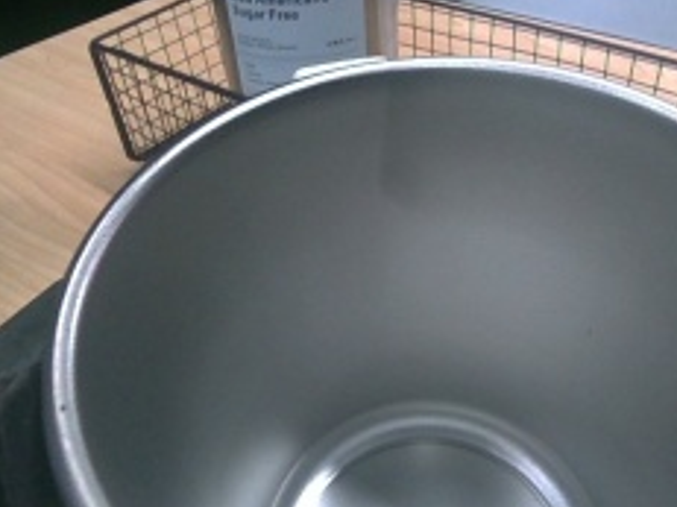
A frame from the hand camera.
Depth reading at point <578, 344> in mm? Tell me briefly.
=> The camera depth at point <578, 344> is 102 mm.
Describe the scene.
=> A large, round, grey metal container with a shiny rim fills most of the view, and it looks empty. Behind it are a dark wire basket and a bottle or package with a printed label. They rest on a light wood-grain surface.
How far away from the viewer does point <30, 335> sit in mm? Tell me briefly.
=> Point <30, 335> is at a depth of 73 mm.
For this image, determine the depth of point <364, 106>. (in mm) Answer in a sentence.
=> The estimated depth of point <364, 106> from the camera is 95 mm.
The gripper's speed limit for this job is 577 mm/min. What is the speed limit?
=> The speed limit is 577 mm/min.
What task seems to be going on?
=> The camera seems to be looking into an empty metal container, perhaps to put something in it or inspect it, though the exact task isn't clear.
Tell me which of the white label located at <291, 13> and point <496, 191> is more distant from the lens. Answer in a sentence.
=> Looking at the white label located at <291, 13> and point <496, 191>, the one further back is the white label located at <291, 13>.
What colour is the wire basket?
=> The wire basket is dark, looking black or dark brown.
